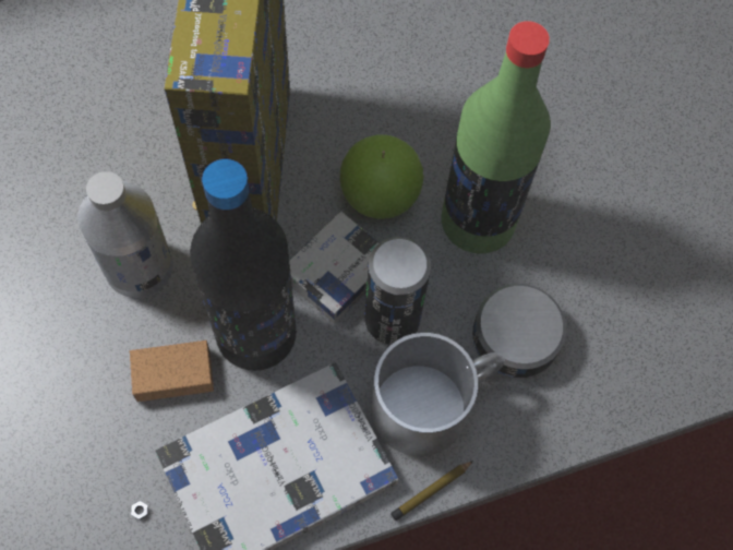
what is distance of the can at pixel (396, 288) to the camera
~865 mm.
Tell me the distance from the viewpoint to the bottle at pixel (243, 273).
~789 mm.
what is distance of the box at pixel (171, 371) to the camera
~945 mm.
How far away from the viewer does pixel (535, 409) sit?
~965 mm.
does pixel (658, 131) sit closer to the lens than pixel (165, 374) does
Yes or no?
No.
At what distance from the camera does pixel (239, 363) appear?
~962 mm.
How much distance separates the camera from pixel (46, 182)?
~1046 mm.
